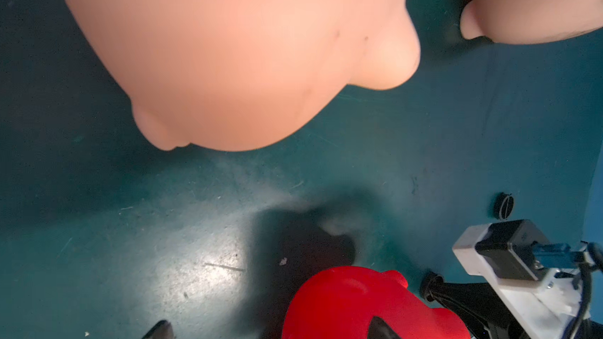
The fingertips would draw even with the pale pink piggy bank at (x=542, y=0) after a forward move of 126 millimeters.
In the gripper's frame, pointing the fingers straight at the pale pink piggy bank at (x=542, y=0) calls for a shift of 178 millimeters to the right and 117 millimeters up.
